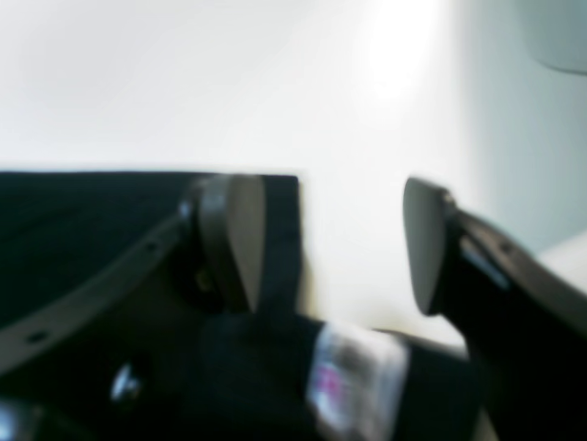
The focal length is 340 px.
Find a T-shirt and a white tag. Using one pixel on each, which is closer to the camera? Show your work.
T-shirt: pixel (63, 233), depth ≈ 17.8 cm
White tag: pixel (356, 373), depth ≈ 15.6 cm
Comparison: 15.6 < 17.8
Closer to the camera: white tag
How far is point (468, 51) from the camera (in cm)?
26.5
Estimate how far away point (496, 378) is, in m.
0.074
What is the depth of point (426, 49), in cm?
26.3
